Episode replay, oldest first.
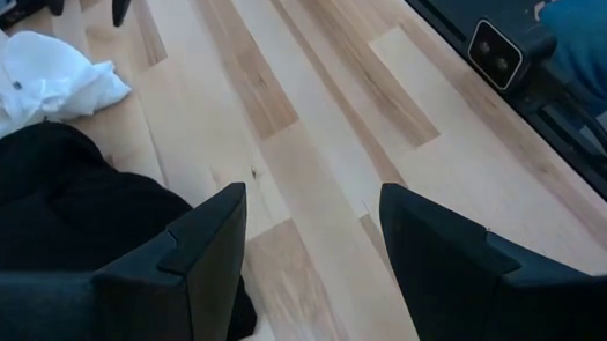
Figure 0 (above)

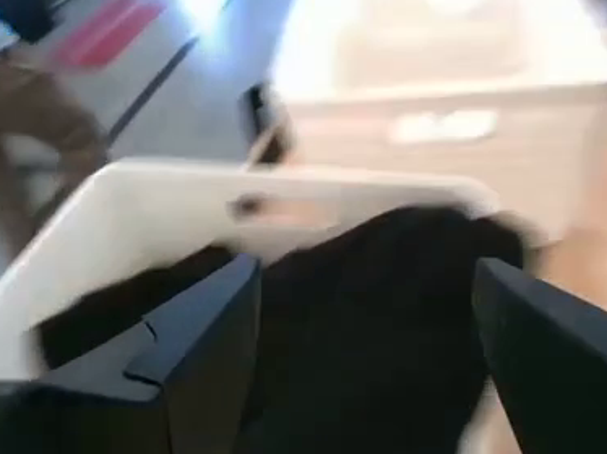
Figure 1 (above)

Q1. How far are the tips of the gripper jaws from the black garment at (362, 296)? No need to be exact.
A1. ~22 centimeters

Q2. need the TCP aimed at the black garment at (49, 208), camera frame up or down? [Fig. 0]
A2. down

